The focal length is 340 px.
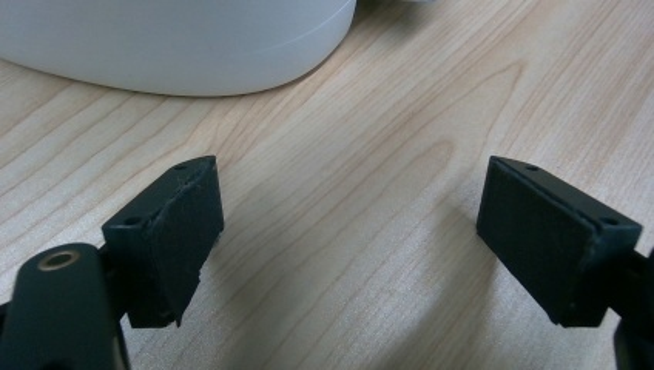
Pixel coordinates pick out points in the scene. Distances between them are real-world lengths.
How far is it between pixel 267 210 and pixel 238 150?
0.081 feet

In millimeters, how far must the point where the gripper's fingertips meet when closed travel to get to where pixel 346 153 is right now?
13

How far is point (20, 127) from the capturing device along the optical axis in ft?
0.384

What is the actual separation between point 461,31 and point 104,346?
6.02 inches

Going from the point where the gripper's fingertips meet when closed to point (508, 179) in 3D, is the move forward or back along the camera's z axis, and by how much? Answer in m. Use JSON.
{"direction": "back", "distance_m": 0.033}

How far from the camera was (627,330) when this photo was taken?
0.058 metres

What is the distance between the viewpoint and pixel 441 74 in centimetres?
12.9

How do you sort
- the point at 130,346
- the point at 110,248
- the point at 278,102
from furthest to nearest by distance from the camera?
1. the point at 278,102
2. the point at 130,346
3. the point at 110,248

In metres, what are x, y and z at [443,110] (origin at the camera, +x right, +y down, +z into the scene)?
(0.042, -0.027, 0.122)

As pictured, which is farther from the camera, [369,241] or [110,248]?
[369,241]

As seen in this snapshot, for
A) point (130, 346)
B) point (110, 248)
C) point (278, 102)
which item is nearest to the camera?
point (110, 248)

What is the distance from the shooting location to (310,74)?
0.420 ft

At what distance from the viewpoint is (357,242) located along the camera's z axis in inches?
3.99

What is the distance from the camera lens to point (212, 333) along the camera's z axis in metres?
0.090

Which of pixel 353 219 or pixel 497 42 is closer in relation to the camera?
pixel 353 219

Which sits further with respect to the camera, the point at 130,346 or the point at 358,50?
the point at 358,50

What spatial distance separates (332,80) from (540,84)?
80 mm

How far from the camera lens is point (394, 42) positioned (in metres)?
0.135

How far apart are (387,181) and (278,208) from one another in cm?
3.7

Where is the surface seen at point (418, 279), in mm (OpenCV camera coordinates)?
(27, 27, 97)

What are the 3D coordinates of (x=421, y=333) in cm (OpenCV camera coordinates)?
(2.6, 4.0, 9.1)

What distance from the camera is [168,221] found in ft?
0.216

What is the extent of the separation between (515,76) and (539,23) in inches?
1.31

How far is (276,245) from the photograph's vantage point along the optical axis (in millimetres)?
101

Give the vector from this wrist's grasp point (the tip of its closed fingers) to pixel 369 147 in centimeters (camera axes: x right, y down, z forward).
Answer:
(0.5, -1.5, 0.4)

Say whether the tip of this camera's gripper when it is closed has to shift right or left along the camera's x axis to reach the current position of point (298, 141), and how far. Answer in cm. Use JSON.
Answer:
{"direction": "left", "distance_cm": 2.0}
